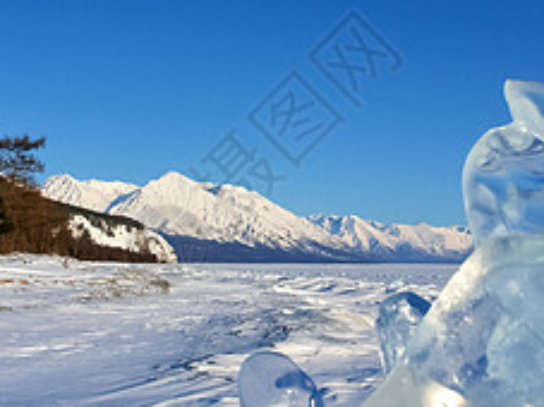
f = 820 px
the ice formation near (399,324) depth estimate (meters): 1.302
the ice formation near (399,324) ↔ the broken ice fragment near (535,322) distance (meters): 0.389
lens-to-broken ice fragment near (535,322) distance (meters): 0.933
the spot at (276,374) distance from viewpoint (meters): 1.357
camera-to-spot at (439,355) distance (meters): 0.942
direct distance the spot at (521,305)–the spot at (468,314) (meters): 0.060
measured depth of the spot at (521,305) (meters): 0.936
